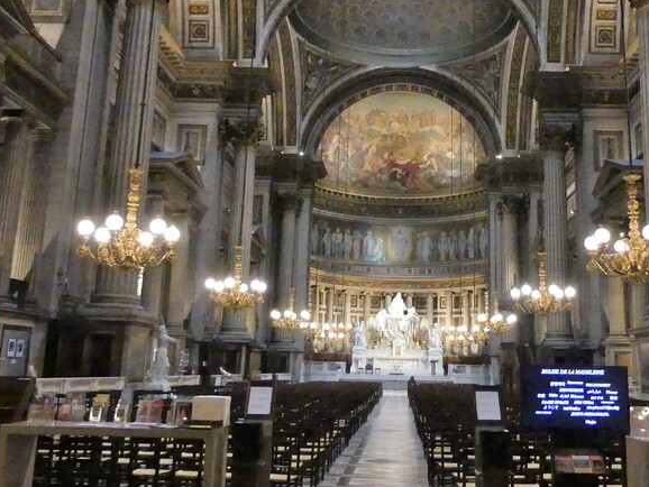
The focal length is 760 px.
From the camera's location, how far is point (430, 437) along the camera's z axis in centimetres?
988

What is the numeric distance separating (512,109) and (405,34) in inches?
259

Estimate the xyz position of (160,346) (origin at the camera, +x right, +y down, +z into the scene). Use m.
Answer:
(-3.54, 2.21, 17.02)

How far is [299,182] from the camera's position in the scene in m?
36.9

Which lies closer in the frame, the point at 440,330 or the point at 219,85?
the point at 219,85

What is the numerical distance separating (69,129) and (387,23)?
24.5 meters

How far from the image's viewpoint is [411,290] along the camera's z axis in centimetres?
4589

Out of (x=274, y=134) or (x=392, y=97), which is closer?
(x=274, y=134)

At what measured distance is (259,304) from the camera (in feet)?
104

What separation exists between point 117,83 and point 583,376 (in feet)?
42.7

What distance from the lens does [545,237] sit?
85.0 feet

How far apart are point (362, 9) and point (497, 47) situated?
6.68 meters

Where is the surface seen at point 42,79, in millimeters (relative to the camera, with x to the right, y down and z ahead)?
(-5023, -2948, 13902)

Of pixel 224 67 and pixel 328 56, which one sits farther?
pixel 328 56

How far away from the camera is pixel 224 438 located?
641cm

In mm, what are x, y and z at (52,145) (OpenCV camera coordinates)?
(-5165, -1886, 14898)

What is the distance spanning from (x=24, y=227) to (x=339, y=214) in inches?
1240

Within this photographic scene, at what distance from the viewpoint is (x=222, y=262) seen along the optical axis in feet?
88.1

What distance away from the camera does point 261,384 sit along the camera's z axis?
682 cm

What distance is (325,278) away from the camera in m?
44.5

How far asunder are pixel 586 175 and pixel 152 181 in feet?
43.0

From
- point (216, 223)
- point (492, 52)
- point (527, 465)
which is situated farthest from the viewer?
point (492, 52)

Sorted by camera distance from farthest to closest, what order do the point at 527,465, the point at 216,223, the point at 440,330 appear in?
the point at 440,330 > the point at 216,223 > the point at 527,465
